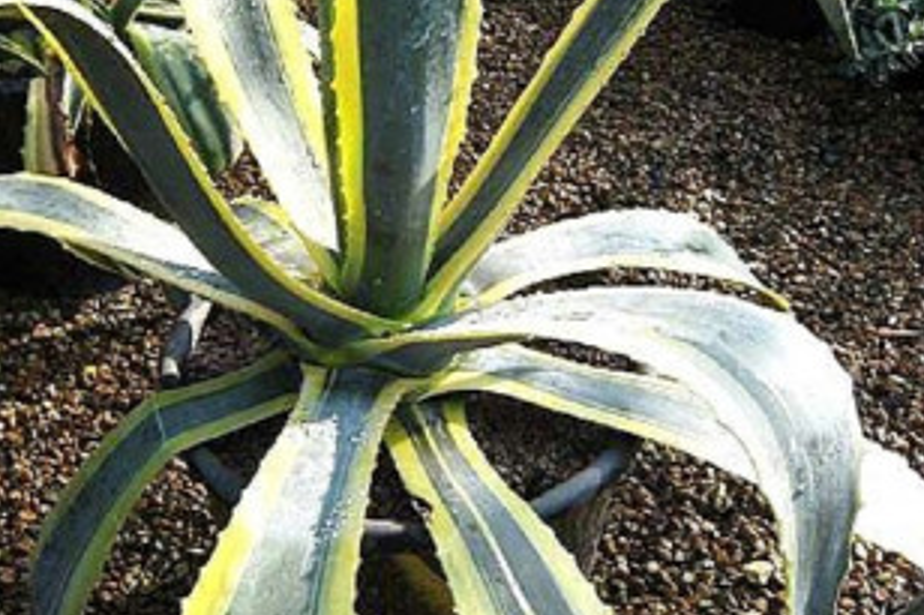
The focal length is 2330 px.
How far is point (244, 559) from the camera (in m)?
1.69
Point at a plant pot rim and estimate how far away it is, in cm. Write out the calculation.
Pixel: (376, 529)
Edges: (160, 379), (592, 499)
Size in pixels = √((592 - 160)² + (499 - 379)²) = 448 px
True size ≈ 36.8 cm
Distance = focal length · true size / size in pixels = 2330 · 36.8 / 448 = 191.4 cm
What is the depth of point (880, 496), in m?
2.05
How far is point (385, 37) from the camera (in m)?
1.80
